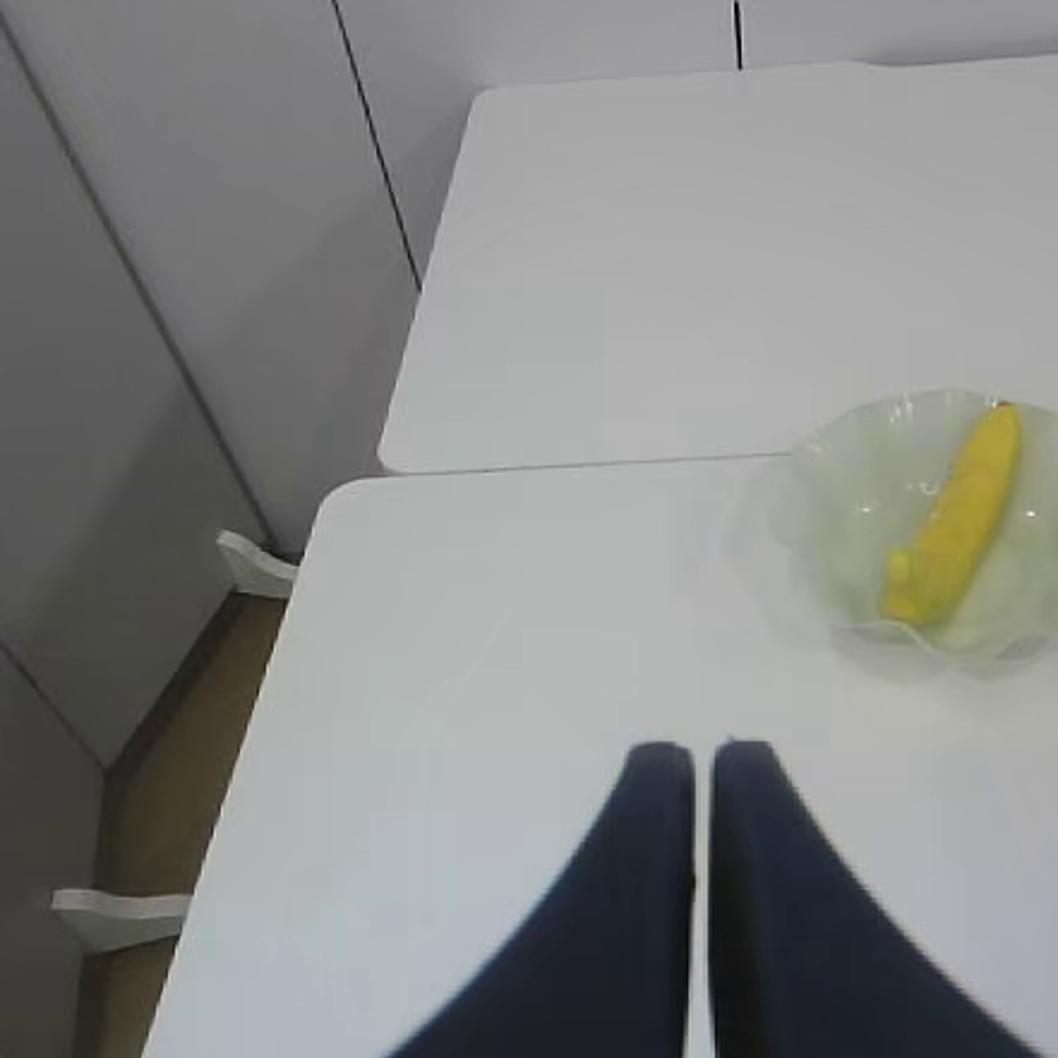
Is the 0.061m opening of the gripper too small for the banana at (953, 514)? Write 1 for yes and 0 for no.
0
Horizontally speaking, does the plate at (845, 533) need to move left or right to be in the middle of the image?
Left
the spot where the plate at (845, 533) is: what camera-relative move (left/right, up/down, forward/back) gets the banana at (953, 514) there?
Left by 0.059m, down by 0.012m, forward by 0.037m
